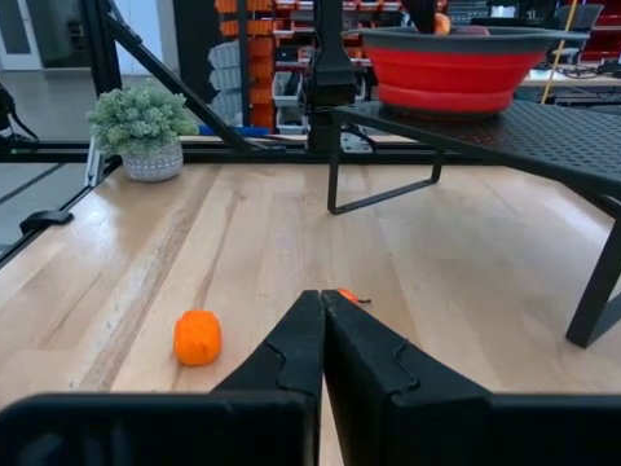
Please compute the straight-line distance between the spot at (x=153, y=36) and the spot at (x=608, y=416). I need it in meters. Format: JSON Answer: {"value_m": 4.465}
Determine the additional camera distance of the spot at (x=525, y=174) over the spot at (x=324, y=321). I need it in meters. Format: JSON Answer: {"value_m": 0.618}
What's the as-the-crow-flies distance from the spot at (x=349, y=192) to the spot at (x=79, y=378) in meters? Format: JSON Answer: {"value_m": 0.434}
